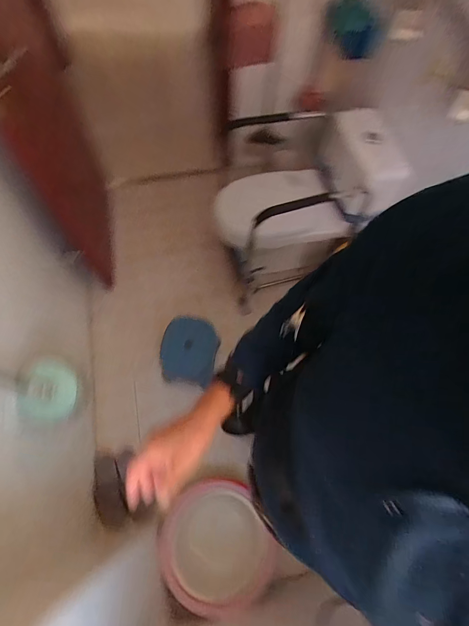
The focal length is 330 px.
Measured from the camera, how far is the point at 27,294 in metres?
1.392

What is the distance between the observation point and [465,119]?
89.9 centimetres

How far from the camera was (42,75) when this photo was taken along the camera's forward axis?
132.9cm

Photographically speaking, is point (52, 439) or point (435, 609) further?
point (52, 439)

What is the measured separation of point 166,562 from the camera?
1.077 metres

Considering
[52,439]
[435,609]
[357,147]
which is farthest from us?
[357,147]

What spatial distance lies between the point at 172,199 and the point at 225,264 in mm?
571

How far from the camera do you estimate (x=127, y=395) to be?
159.8 cm

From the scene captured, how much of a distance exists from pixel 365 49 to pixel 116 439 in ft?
5.996

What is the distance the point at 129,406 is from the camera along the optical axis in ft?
5.207

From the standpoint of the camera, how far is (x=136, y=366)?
1631 millimetres

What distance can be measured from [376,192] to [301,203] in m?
0.280

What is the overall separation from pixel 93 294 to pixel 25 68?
0.934m

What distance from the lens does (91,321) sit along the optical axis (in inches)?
60.86

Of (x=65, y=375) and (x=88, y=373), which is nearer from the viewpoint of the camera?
(x=65, y=375)

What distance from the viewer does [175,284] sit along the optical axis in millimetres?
1600

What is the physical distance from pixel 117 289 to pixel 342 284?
1348 mm

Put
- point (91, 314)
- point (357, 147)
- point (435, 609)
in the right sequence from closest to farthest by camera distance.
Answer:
point (435, 609) → point (357, 147) → point (91, 314)

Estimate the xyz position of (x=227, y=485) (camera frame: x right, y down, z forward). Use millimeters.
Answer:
(-25, 625, 1194)

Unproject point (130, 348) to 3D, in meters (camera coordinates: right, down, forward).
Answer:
(-0.514, 0.172, 1.620)

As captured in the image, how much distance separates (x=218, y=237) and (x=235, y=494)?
1071mm

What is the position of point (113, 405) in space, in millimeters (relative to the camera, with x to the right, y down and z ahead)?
(-577, 439, 1566)
